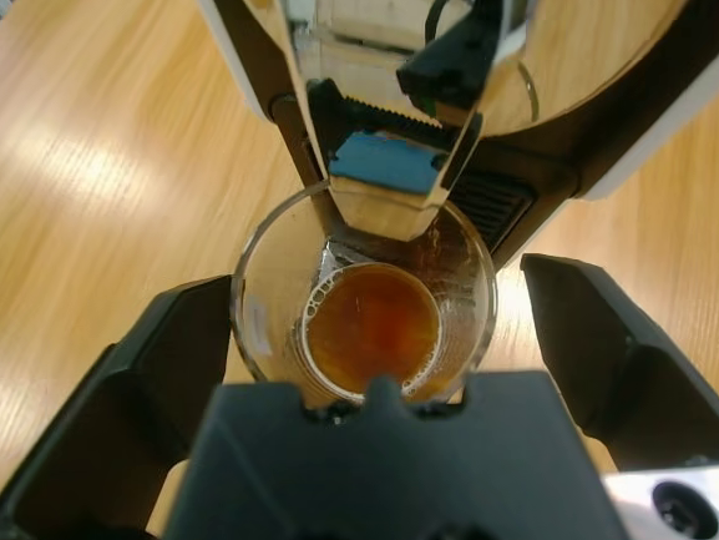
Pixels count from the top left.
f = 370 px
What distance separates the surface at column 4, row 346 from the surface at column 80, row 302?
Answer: 5.0 cm
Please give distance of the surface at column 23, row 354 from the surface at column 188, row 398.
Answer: 19.8 cm
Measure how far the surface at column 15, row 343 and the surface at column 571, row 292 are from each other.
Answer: 28.3 cm
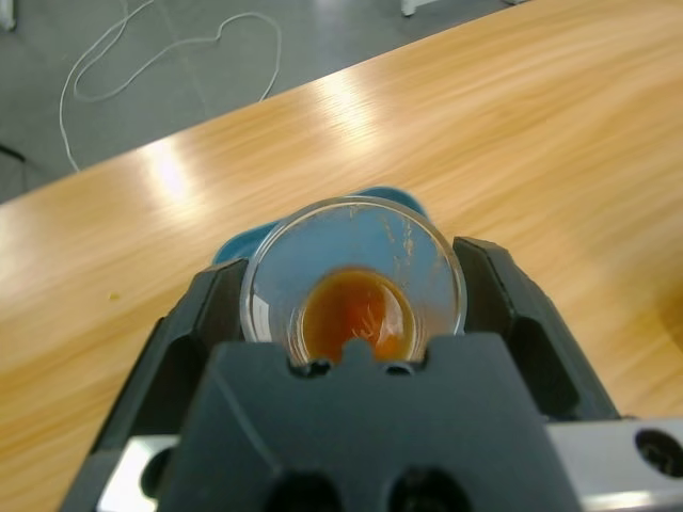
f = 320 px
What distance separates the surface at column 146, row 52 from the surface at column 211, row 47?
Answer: 31.5 cm
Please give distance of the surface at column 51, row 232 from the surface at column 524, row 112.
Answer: 42.5 cm
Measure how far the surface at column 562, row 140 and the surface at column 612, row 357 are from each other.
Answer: 18.8 cm
